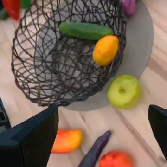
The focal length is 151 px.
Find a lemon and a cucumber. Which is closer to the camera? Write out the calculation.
Lemon: at (105, 49), depth ≈ 33.0 cm
Cucumber: at (85, 30), depth ≈ 39.5 cm
Compare the depths: 33.0 < 39.5
Answer: lemon
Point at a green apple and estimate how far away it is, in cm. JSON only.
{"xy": [123, 91], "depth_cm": 30.3}
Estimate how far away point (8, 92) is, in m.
0.55
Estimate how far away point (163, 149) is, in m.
0.09
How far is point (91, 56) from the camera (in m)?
0.42
